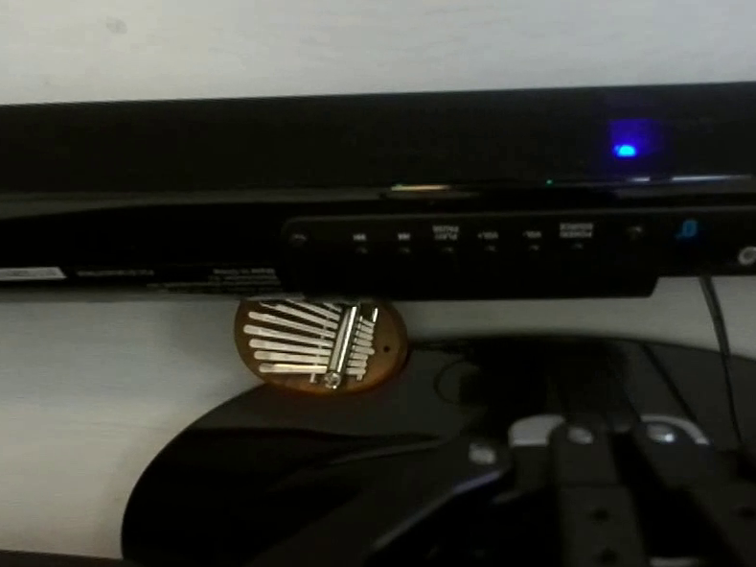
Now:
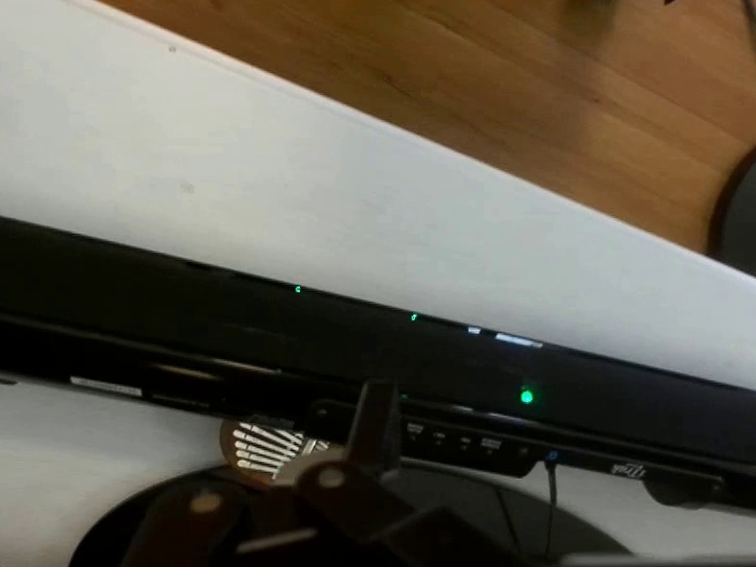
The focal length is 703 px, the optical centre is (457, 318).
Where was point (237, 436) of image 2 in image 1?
[249, 332]
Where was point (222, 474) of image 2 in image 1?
[262, 394]
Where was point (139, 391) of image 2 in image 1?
[59, 272]
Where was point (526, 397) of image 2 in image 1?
[625, 150]
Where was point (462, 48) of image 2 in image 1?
out of view
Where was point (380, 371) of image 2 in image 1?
[379, 163]
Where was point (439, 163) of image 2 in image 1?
out of view
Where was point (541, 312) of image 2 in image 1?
[642, 62]
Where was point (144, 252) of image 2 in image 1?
[53, 102]
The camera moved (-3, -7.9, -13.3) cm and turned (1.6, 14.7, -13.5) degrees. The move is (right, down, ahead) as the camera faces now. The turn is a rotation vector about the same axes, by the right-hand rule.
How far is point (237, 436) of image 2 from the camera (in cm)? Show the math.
In image 1: (249, 332)
Lens distortion: small
With the camera's turn undone = (249, 332) rotated by (-1.6, -14.7, 13.5) degrees = (34, 277)
Parallax in x = 34 - 237 = -203 px
Pixels from centre = 34 - 457 = -423 px
Depth = (focal length · move right - pixels from centre · move ahead) / parallax = (703 · (-3) - (-423) · (-13.3)) / (-203) = (-2109 - 5625.9) / (-203) = -7734.9 / (-203) = 38.1 cm
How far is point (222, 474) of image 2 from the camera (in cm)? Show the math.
In image 1: (262, 394)
Lens distortion: small
With the camera's turn undone = (262, 394) rotated by (-1.6, -14.7, 13.5) degrees = (31, 348)
Parallax in x = 31 - 222 = -191 px
Pixels from centre = 31 - 457 = -426 px
Depth = (focal length · move right - pixels from centre · move ahead) / parallax = (703 · (-3) - (-426) · (-13.3)) / (-191) = (-2109 - 5665.8) / (-191) = -7774.8 / (-191) = 40.7 cm
